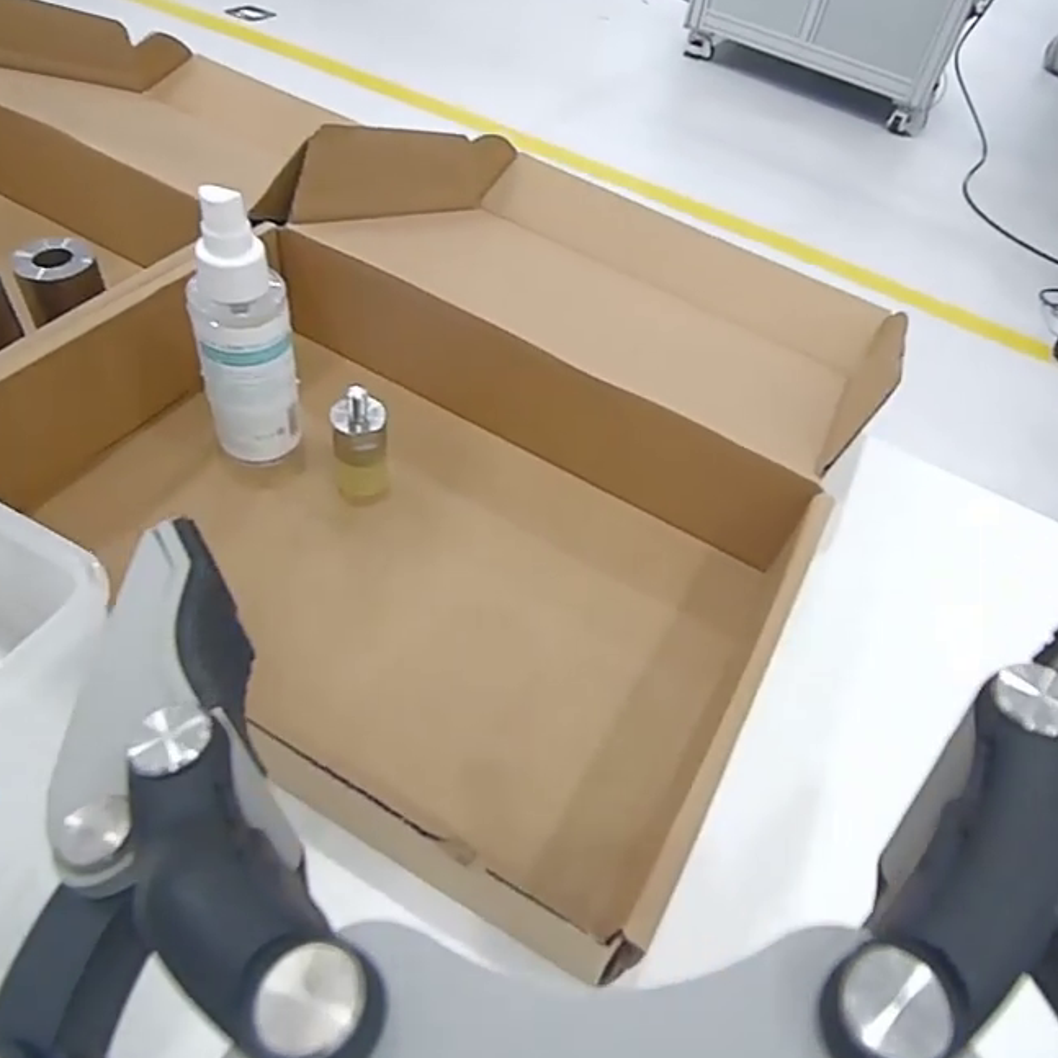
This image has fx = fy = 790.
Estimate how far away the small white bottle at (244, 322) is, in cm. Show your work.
True size: about 3.9 cm
Opposite edges: (195, 331), (289, 315)
Size in pixels = sqrt((289 - 195)^2 + (331 - 315)^2) = 95 px
Distance = focal length * true size / size in pixels = 790 * 3.9 / 95 = 32.4 cm
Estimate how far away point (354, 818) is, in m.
0.269
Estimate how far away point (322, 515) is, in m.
0.377
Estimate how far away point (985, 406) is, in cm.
157.7
